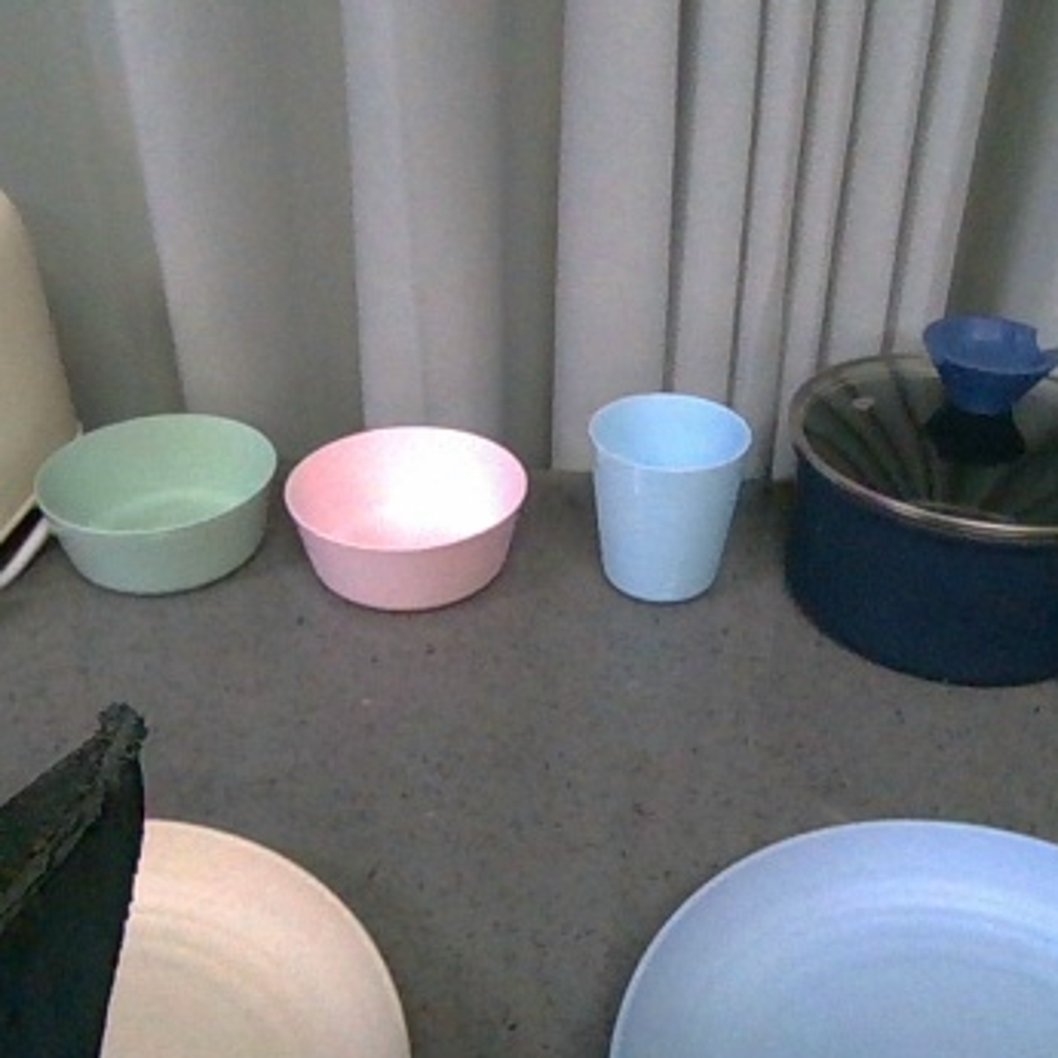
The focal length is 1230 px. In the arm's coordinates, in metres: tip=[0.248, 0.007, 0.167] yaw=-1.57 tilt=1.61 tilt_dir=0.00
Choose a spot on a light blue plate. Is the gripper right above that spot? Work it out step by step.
Light blue plate: at (933, 1031)
Where the gripper would land: below the image
Gap right in the image ≈ 0.110 m
Gap up in the image ≈ 0.183 m
Image right, in the arm's axes = (cos(yaw), sin(yaw)) = (cos(-1.57), sin(-1.57)) = (0.001, -1.000)
Image up, in the arm's axes = (-sin(yaw), cos(yaw)) = (1.000, 0.001)
Move = gap right × image right + gap up × image up = 0.110 × (0.001, -1.000) + 0.183 × (1.000, 0.001) = (0.183, -0.110) m
New position = tip + move = (0.248, 0.007) + (0.183, -0.110) = (0.431, -0.103) m
Length of the move = √(0.183² + (-0.110)²) = 0.214 m
Lined up (within 0.02 m)? 0.214 ≥ 0.02, so no
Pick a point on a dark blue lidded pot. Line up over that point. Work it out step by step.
Dark blue lidded pot: at (973, 510)
Where the gripper would land: below the image
Gap right in the image ≈ 0.166 m
Gap up in the image ≈ 0.363 m
Image right, in the arm's axes = (cos(yaw), sin(yaw)) = (cos(-1.57), sin(-1.57)) = (0.001, -1.000)
Image up, in the arm's axes = (-sin(yaw), cos(yaw)) = (1.000, 0.001)
Move = gap right × image right + gap up × image up = 0.166 × (0.001, -1.000) + 0.363 × (1.000, 0.001) = (0.363, -0.166) m
New position = tip + move = (0.248, 0.007) + (0.363, -0.166) = (0.611, -0.159) m
Length of the move = √(0.363² + (-0.166)²) = 0.399 m
Lined up before moving (within 0.02 m)? 0.399 ≥ 0.02, so no
